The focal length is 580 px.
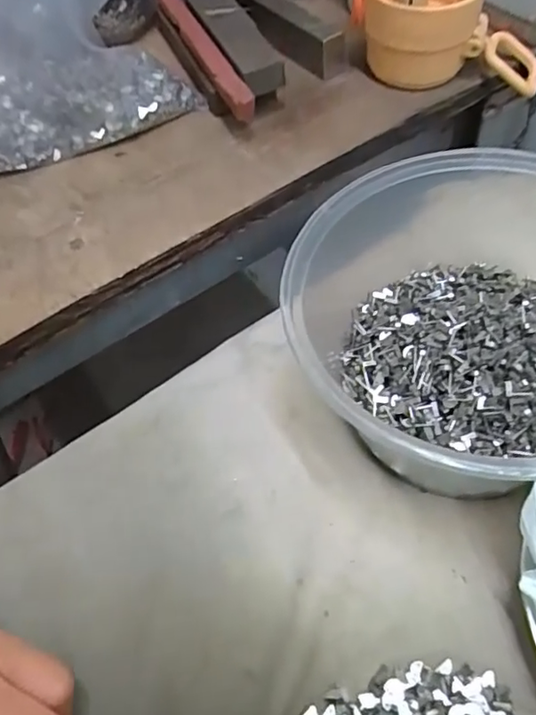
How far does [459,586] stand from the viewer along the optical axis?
20.8 cm

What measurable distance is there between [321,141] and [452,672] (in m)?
0.261

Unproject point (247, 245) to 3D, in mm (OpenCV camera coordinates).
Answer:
(-12, -67, 346)

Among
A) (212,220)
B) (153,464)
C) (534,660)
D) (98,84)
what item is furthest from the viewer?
(98,84)

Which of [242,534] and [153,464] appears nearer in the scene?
[242,534]

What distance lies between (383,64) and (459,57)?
0.042 meters

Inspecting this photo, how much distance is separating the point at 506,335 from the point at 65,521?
0.652ft

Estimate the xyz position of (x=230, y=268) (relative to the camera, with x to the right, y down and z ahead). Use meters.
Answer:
(-0.023, -0.055, 0.354)

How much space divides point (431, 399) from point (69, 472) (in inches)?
6.42

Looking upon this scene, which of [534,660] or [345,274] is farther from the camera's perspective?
[345,274]

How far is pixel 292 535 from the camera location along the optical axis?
22.4cm

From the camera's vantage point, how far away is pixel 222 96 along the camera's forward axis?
0.322 meters

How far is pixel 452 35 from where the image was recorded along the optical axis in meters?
0.300

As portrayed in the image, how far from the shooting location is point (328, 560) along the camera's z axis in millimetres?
217

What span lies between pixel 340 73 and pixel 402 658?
0.316 metres

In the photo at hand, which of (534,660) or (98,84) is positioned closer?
(534,660)

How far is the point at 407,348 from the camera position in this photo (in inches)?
9.32

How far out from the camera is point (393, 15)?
0.956ft

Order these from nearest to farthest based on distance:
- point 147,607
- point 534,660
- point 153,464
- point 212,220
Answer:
1. point 534,660
2. point 147,607
3. point 153,464
4. point 212,220

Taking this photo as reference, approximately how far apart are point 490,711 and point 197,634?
0.332 feet

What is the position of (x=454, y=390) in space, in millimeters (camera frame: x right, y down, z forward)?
(74, 13, 225)

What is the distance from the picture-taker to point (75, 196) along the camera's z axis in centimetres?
31.6

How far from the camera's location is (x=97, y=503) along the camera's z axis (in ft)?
0.821
